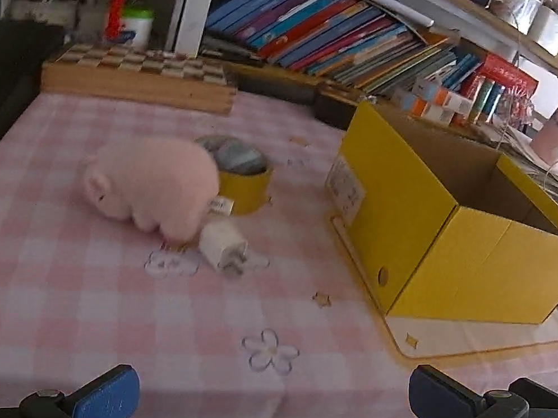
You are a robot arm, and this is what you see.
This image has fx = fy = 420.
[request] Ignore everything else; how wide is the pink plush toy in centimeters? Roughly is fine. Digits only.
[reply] 7
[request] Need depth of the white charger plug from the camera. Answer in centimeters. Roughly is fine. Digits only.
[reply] 32
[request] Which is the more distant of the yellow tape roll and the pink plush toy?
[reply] yellow tape roll
